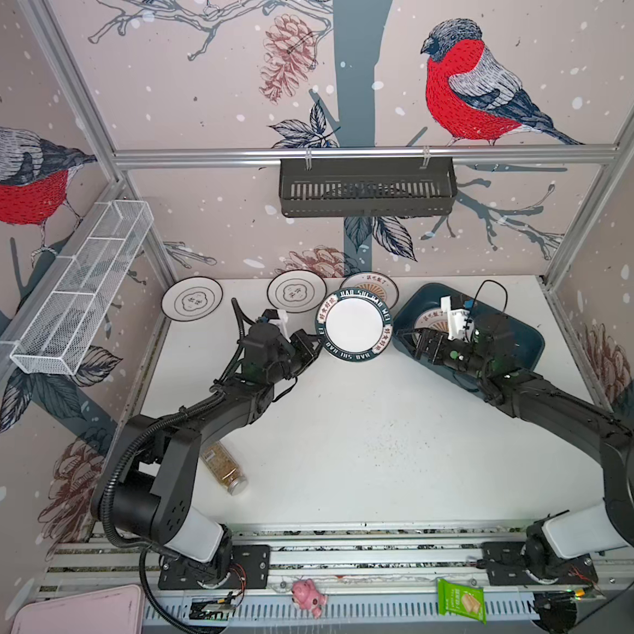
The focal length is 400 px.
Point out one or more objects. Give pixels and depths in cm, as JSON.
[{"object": "pink plush toy", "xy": [304, 593], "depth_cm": 69.5}, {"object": "black hanging wire basket", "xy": [425, 187], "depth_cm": 95.2}, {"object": "green snack packet", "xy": [464, 600], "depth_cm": 69.6}, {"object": "spice jar with granules", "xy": [226, 473], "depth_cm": 81.7}, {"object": "pink tray lid", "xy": [105, 618], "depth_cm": 67.9}, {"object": "aluminium horizontal frame bar", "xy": [122, 154], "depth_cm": 93.8}]
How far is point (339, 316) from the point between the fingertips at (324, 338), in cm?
6.6
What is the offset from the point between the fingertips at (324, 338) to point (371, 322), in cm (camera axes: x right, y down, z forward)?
10.6, -3.5, 2.8
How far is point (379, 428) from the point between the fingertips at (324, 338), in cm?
25.0
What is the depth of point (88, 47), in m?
0.778
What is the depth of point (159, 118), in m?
0.895
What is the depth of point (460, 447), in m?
0.902
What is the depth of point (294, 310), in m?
1.145
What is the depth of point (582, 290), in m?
1.123
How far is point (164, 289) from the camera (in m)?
1.210
